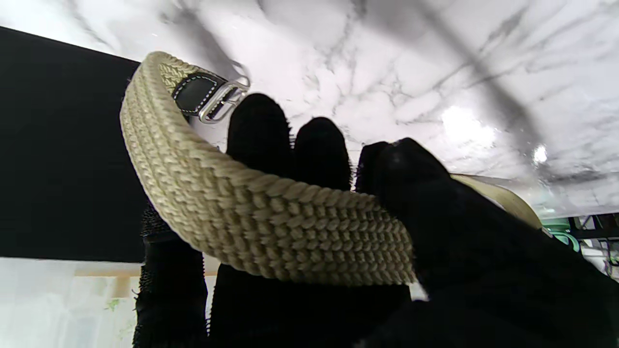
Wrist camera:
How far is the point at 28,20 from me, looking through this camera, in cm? ~16.4 centimeters
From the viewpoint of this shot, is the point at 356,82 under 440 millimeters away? yes
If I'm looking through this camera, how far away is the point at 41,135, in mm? ~157 millimeters
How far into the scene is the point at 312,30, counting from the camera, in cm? ~16.7 centimeters
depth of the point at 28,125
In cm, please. ~15.5 centimeters
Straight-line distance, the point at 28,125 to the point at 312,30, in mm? ~182 millimeters
